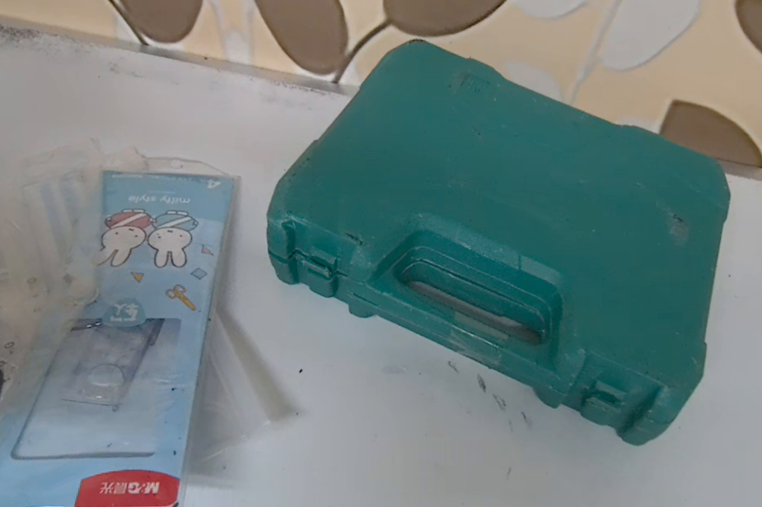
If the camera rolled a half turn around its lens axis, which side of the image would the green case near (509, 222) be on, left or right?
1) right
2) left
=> 2) left
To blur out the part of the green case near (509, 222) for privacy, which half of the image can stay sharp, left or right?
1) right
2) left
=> 2) left
